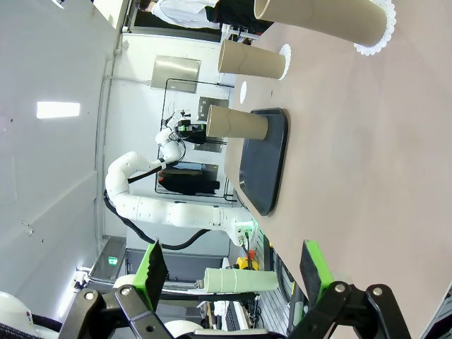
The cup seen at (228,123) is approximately 7 cm in width.
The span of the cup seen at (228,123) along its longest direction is 16 cm.
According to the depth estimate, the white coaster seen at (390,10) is 23 cm from the camera.
